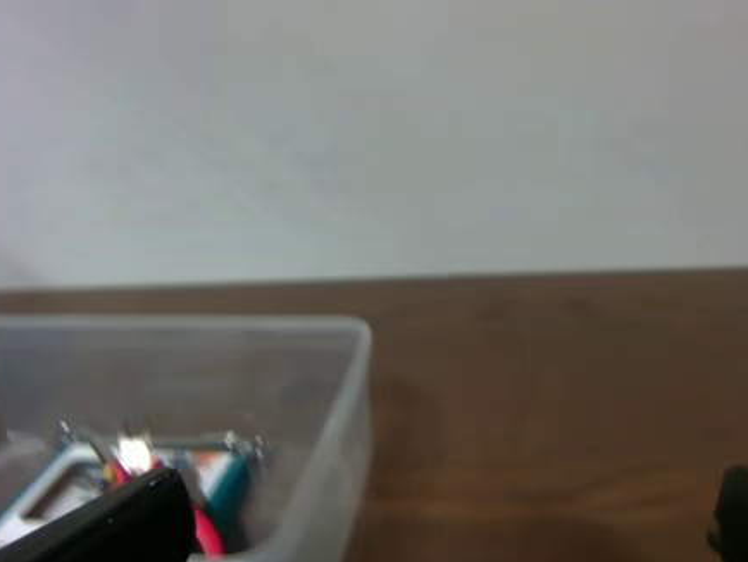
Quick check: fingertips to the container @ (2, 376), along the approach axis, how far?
10.5 inches

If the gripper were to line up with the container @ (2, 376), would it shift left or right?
left

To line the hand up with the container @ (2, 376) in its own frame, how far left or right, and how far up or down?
left by 12.5 inches; down by 5.5 inches

